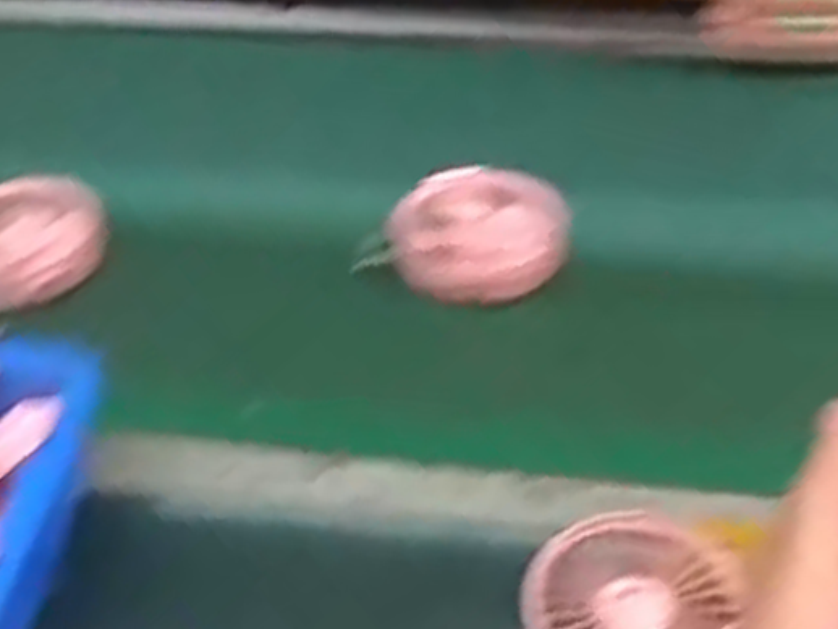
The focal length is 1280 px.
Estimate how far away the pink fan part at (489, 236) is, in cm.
74.4
